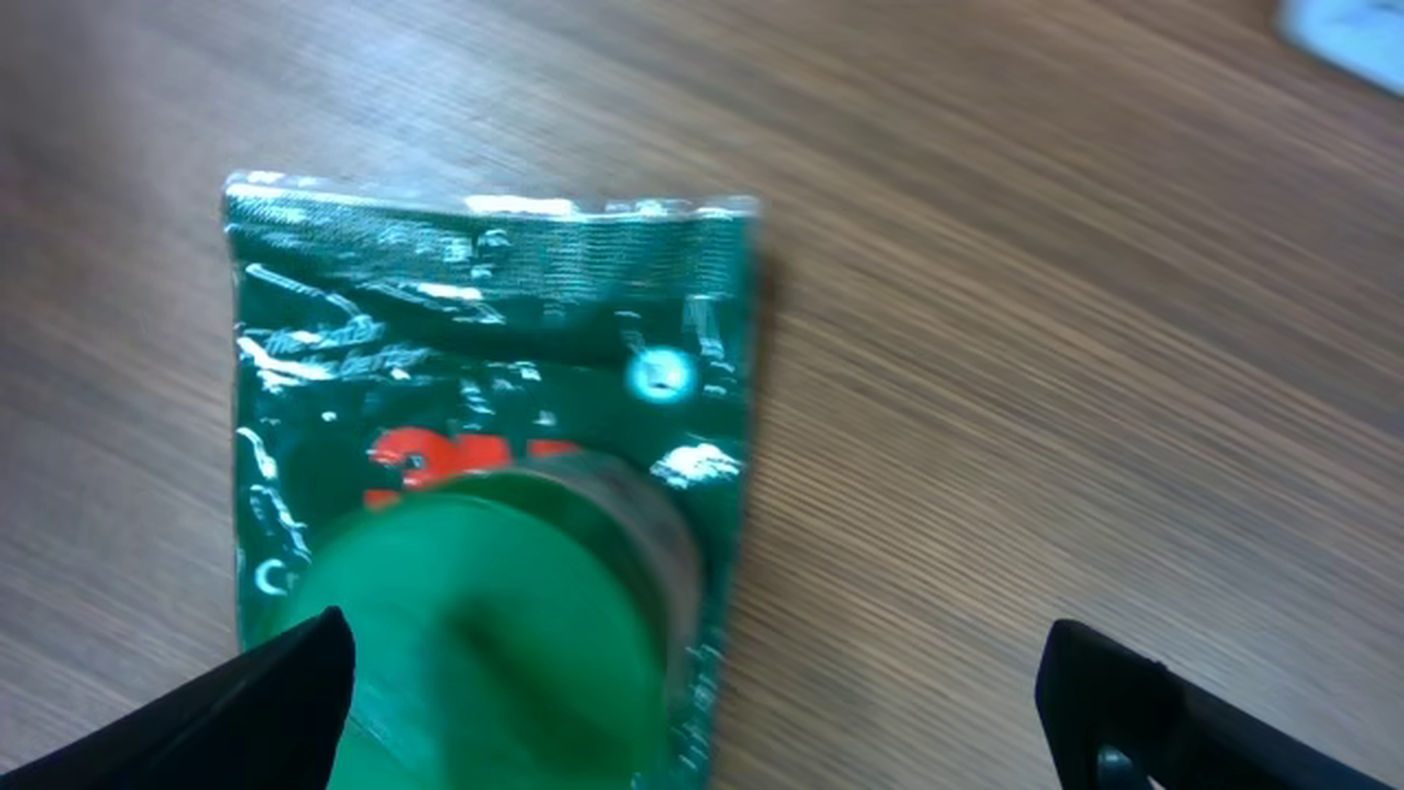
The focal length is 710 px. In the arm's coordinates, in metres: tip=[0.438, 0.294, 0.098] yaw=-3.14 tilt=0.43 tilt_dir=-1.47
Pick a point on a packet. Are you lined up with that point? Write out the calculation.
Packet: at (490, 332)
Where the gripper would land: (712, 520)
Error right in the picture: about -0.059 m
Error up in the picture: about 0.050 m
Picture right, in the arm's axes = (cos(yaw), sin(yaw)) = (cos(-3.14), sin(-3.14)) = (-1.000, -0.002)
Picture up, in the arm's axes = (-sin(yaw), cos(yaw)) = (0.002, -1.000)
Move = error right * picture right + error up * picture up = -0.059 * (-1.000, -0.002) + 0.050 * (0.002, -1.000) = (0.059, -0.050) m
New position = tip + move = (0.438, 0.294) + (0.059, -0.050) = (0.497, 0.244) m
Distance to move = sqrt(0.059^2 + (-0.050)^2) = 0.077 m
Lined up (within 0.02 m)? 0.077 >= 0.02, so no
